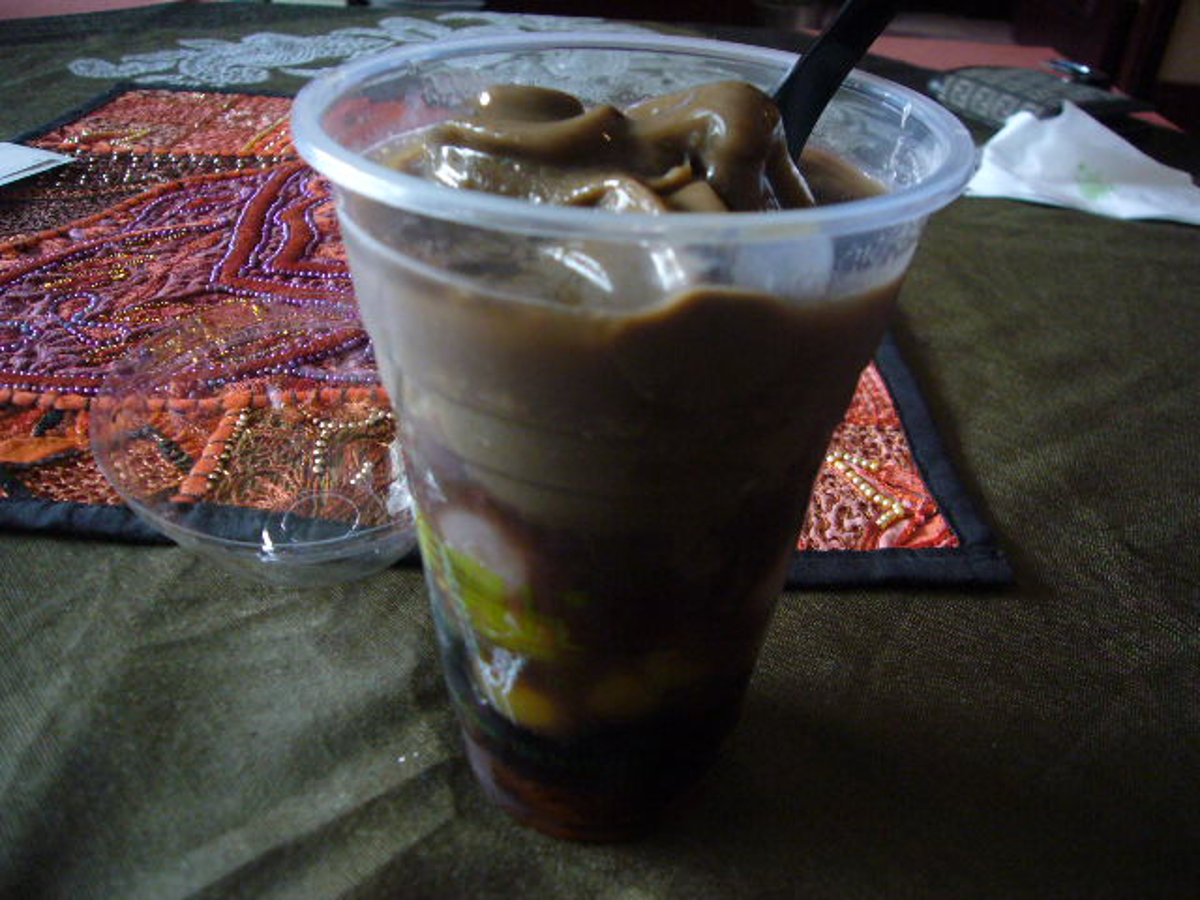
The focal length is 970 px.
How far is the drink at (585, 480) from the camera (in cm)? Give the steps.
Endpoints: (608, 241), (608, 837)
True size: about 11.1 cm
Apparent size = 837 - 241 = 596 px
Depth = focal length * true size / apparent size = 970 * 11.1 / 596 = 18.1 cm
